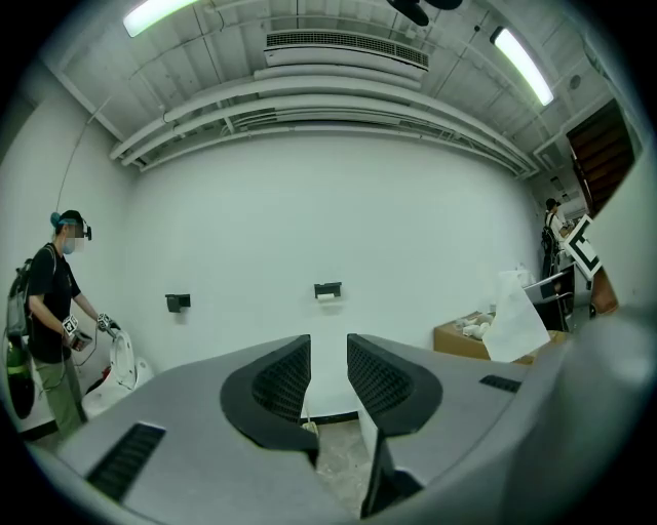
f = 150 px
Seen from the camera, the point at (291,271) lies at a depth of 42.9 in.
In the comparison between the point at (384,183) and the point at (310,315), the closer to the camera is the point at (310,315).
Straight-line distance, the point at (272,311) to the point at (292,182): 40.8 in.
The segment joining the point at (291,271) and the point at (310,315) has a length of 13.6 in.
